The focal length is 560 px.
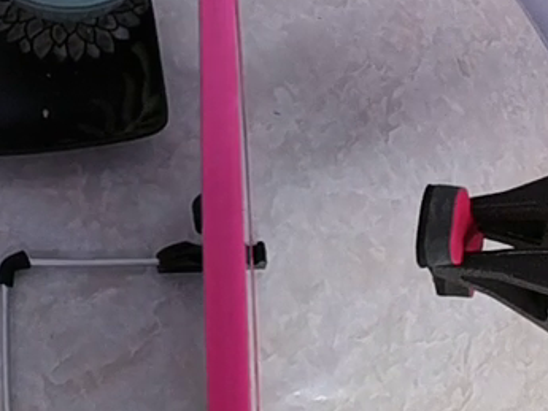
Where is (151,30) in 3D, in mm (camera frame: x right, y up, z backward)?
(-85, 123, -376)

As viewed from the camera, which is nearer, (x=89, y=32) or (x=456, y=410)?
(x=89, y=32)

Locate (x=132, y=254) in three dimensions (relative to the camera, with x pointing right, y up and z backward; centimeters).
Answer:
(-9.0, -3.2, -34.9)

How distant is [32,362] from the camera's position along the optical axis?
304mm

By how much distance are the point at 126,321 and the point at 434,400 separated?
0.241m

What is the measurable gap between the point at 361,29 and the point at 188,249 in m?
0.269

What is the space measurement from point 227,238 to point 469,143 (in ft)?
1.529

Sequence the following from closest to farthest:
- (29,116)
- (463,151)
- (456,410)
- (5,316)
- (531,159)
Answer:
(5,316) → (29,116) → (456,410) → (463,151) → (531,159)

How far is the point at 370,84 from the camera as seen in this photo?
0.476 meters

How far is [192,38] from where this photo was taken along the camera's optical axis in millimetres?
416

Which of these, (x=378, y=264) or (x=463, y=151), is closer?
(x=378, y=264)

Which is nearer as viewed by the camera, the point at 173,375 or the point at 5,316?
the point at 5,316

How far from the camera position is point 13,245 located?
0.319m

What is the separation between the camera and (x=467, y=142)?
50.4 centimetres

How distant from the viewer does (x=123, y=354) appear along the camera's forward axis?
12.90 inches

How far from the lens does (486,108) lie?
0.532m

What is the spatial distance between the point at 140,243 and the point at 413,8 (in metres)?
0.368

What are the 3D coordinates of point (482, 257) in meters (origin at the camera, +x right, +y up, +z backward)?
(0.092, -0.024, -0.237)

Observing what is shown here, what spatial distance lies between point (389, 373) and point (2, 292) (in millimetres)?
274

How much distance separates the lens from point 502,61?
57.2cm

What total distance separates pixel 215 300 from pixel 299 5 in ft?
1.429

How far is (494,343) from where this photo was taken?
0.448 m

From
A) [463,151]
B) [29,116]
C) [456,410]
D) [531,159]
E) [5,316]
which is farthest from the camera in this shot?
[531,159]
